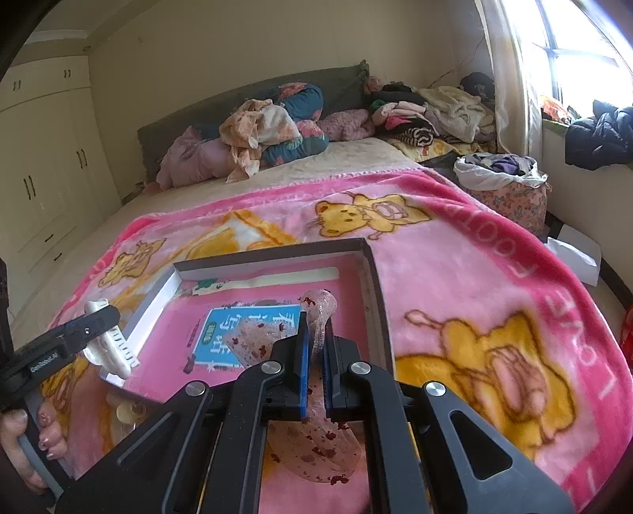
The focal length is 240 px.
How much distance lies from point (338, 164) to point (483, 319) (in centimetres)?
81.3

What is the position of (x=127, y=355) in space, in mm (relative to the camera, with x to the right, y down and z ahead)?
(-166, 85, 155)

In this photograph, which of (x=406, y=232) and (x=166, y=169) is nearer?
(x=406, y=232)

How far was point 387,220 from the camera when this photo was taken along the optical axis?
1.366 ft

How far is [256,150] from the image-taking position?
104.8 cm

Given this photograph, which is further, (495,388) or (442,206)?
(442,206)

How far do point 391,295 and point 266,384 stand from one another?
0.708 feet

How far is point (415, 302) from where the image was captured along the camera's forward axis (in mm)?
243

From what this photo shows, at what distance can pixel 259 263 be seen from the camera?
33.5 centimetres

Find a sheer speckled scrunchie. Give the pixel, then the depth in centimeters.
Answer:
[319, 312], 11.7 centimeters

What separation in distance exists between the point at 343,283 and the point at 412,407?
0.756 ft

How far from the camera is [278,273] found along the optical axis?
12.98 inches

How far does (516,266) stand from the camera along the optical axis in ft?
0.777

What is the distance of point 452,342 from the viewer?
0.191 m

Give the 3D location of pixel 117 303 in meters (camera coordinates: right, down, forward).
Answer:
(-0.371, 0.083, 0.341)

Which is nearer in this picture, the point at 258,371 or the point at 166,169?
the point at 258,371

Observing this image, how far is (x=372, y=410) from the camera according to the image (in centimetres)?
5.7

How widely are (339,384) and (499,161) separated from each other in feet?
4.654
